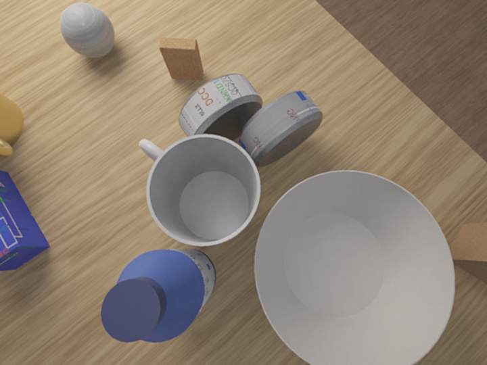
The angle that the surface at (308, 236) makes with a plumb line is 90 degrees.
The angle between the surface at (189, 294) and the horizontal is 62 degrees.
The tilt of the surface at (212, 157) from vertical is 3 degrees.
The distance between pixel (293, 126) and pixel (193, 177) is 13 centimeters.
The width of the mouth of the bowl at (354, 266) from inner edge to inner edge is 17 centimeters.
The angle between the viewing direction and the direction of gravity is 13 degrees.
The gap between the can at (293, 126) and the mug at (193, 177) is 1 centimeter.
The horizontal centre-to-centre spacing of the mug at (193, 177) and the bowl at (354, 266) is 14 centimeters.
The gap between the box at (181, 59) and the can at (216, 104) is 5 centimeters.
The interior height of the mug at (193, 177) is 9 centimeters.
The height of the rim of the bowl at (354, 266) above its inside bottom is 5 centimeters.
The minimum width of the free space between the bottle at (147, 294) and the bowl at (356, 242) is 4 centimeters.
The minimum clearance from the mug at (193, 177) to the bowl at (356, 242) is 1 centimeter.
